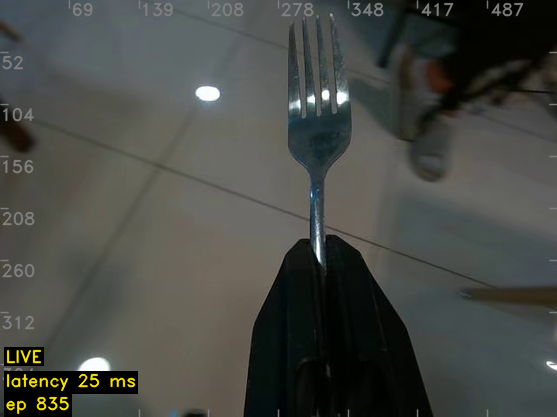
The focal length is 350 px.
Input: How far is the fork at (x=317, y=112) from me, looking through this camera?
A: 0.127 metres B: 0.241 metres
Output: A: 0.127 metres
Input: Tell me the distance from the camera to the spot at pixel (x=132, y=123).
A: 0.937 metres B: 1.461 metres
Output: A: 0.937 metres
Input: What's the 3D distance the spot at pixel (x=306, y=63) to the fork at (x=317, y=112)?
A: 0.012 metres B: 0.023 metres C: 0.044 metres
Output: B: 0.023 metres
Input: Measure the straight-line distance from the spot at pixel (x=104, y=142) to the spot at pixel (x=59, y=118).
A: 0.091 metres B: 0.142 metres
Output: B: 0.142 metres
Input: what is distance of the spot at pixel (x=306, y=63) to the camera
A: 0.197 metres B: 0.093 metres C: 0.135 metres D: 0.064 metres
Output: C: 0.135 metres
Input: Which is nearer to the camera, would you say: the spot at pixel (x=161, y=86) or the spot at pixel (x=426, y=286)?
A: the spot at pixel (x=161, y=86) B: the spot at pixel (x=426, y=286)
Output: B: the spot at pixel (x=426, y=286)
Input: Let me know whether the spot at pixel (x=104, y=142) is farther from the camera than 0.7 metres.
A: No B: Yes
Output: B: Yes
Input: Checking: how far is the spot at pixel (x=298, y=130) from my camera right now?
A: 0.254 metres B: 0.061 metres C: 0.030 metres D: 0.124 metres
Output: D: 0.124 metres
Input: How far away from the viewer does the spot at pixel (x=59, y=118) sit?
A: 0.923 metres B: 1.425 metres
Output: A: 0.923 metres
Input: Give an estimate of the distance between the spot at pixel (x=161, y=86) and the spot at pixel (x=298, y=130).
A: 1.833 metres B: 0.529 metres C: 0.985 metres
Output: C: 0.985 metres
